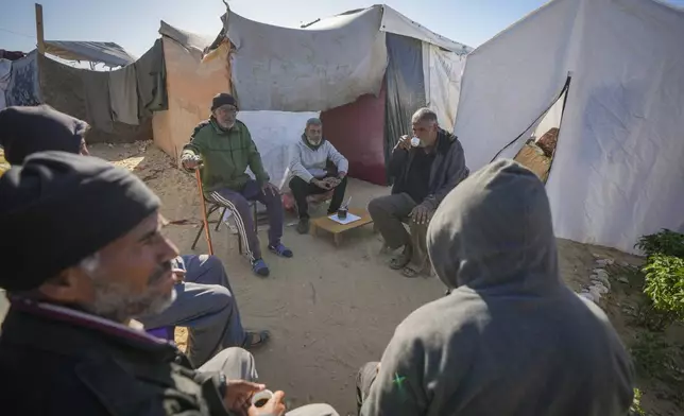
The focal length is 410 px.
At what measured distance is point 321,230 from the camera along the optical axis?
5.25 meters

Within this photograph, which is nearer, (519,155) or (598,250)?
(598,250)

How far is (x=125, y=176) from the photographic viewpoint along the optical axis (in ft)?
3.64

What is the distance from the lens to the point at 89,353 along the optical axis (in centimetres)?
95

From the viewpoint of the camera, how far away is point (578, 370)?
1.14 meters

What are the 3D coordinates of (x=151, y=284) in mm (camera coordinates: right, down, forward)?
(-557, 225, 1188)

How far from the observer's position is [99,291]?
1.07 m

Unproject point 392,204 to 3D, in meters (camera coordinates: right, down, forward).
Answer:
(0.55, -0.04, 4.41)

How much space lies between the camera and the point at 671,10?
4039mm

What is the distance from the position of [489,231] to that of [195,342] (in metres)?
1.92

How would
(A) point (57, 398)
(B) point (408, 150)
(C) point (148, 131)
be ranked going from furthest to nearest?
(C) point (148, 131) > (B) point (408, 150) > (A) point (57, 398)

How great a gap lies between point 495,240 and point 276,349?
7.74 feet

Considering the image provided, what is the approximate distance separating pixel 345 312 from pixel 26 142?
257cm

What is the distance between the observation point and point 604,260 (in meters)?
4.59

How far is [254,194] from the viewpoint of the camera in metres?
4.62

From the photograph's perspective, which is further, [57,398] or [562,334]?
[562,334]

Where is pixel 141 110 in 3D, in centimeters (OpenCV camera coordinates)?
(-444, -215, 901)

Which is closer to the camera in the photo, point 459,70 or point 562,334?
point 562,334

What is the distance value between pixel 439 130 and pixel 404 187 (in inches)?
29.1

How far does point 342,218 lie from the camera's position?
5023 mm

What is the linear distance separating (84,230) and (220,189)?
345 centimetres

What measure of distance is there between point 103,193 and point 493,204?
105 cm

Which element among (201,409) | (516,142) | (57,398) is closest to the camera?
(57,398)
